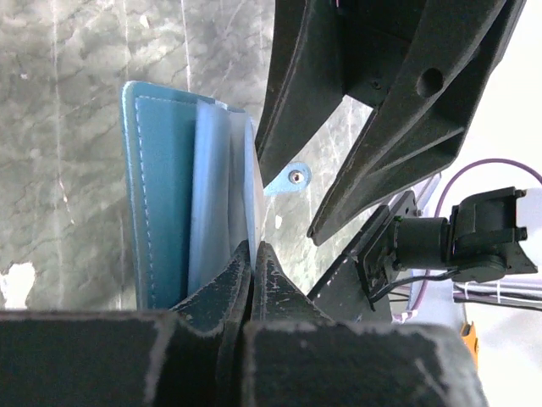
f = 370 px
From the viewpoint of this photo, the spot at (x=459, y=23) is 109 millimeters away.
In the real scene, the spot at (x=288, y=153) and the spot at (x=19, y=202) are separated by 121 millimeters, point to point.
The estimated depth of the spot at (x=397, y=214) from the camera is 465 millimeters.
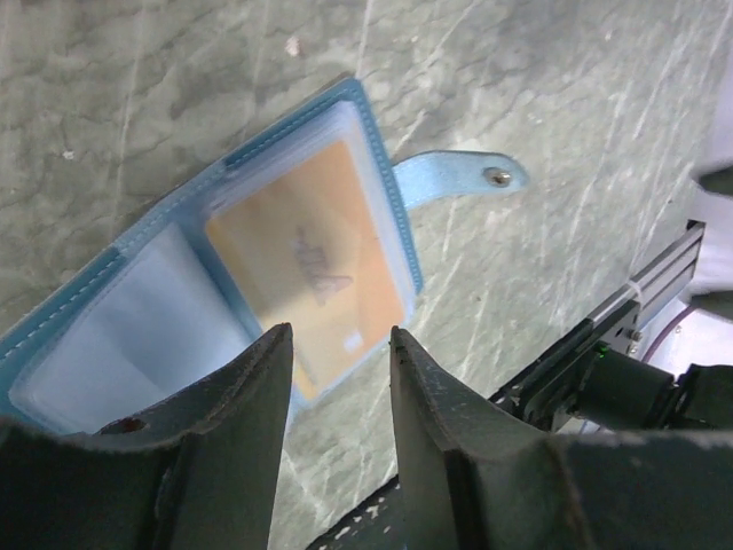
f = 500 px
From the viewpoint of this photo, the spot at (x=493, y=84) is 231 millimeters away.
In the real scene, the spot at (x=709, y=157) and the spot at (x=359, y=485) are separated by 497 millimeters, point to point.
The estimated depth of the spot at (x=709, y=157) from the camera is 512 millimeters.
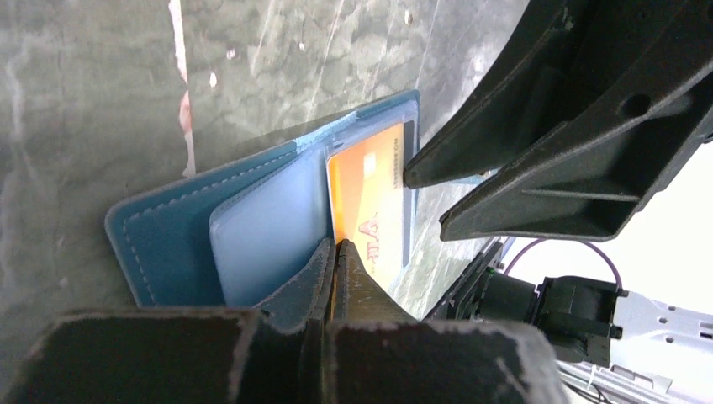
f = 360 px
From the viewpoint of this photo, the spot at (x=594, y=48) is 157 millimeters away.
In the real scene, the spot at (x=72, y=152) and the spot at (x=18, y=385) are separated by 60 millimeters, point to point.
The estimated depth of the spot at (x=198, y=59) from the camera is 91 millimeters.
